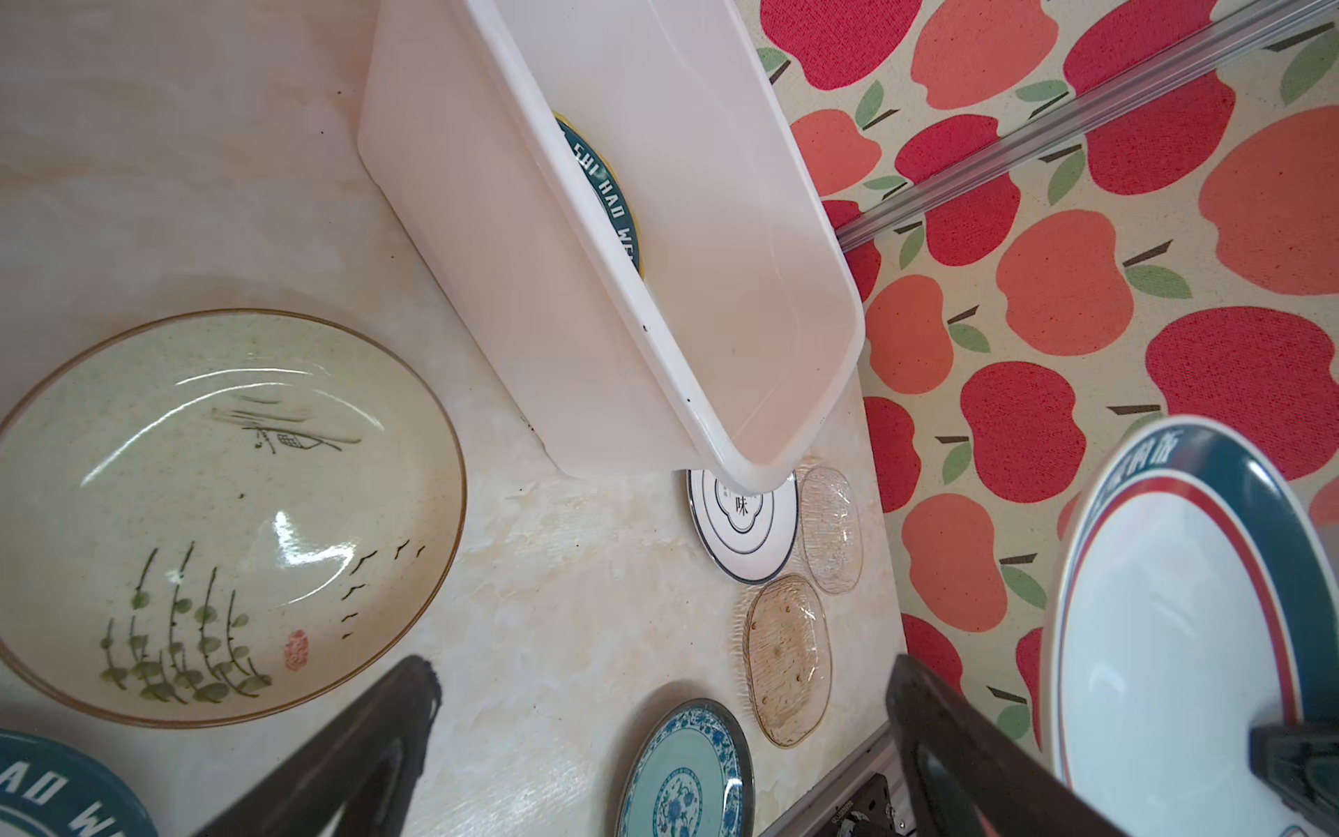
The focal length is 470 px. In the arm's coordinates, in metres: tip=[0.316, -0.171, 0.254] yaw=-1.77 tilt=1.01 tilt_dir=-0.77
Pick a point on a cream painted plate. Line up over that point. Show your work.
Cream painted plate: pixel (217, 508)
Spot straight below the gripper: (387, 618)
Offset right in the picture ≈ -0.080 m
Offset up in the picture ≈ 0.050 m
Picture right, in the arm's axes = (cos(yaw), sin(yaw)) = (cos(-1.77), sin(-1.77)) = (-0.198, -0.980)
Picture up, in the arm's axes = (-sin(yaw), cos(yaw)) = (0.980, -0.198)
Move = offset right × picture right + offset up × picture up = -0.080 × (-0.198, -0.980) + 0.050 × (0.980, -0.198) = (0.065, 0.068) m
Goal = tip + move = (0.316, -0.171) + (0.065, 0.068) = (0.381, -0.103) m
Distance to move = √(0.065² + 0.068²) = 0.094 m
Lined up to begin with (within 0.02 m)? 0.094 ≥ 0.02, so no
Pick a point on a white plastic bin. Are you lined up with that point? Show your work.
White plastic bin: pixel (508, 276)
Spot straight below the gripper: (387, 618)
Offset right in the picture ≈ 0.020 m
Offset up in the picture ≈ 0.177 m
Picture right, in the arm's axes = (cos(yaw), sin(yaw)) = (cos(-1.77), sin(-1.77)) = (-0.198, -0.980)
Picture up, in the arm's axes = (-sin(yaw), cos(yaw)) = (0.980, -0.198)
Move = offset right × picture right + offset up × picture up = 0.020 × (-0.198, -0.980) + 0.177 × (0.980, -0.198) = (0.169, -0.055) m
Goal = tip + move = (0.316, -0.171) + (0.169, -0.055) = (0.485, -0.226) m
Distance to move = √(0.169² + (-0.055)²) = 0.178 m
Lined up (within 0.02 m)? 0.178 ≥ 0.02, so no
